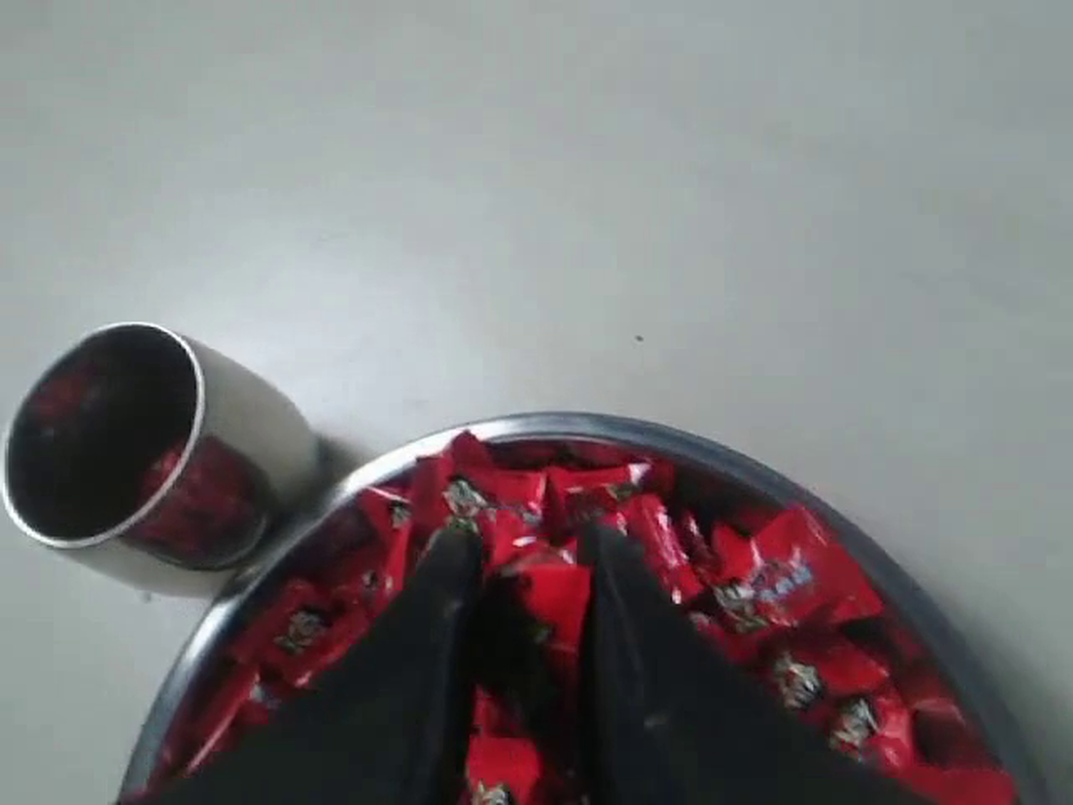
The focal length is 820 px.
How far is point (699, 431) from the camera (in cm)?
26.5
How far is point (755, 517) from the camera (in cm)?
22.0
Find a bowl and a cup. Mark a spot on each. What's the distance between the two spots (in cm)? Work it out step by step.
Bowl: at (304, 545), depth ~ 24.7 cm
Cup: at (155, 457), depth ~ 27.5 cm
Offset in the image plane ~ 6.2 cm
Depth offset = 27.5 - 24.7 = 2.8 cm
Distance = sqrt(offset in the image plane**2 + depth offset**2) = sqrt(6.2**2 + 2.8**2) = 6.8 cm
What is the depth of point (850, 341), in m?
0.263
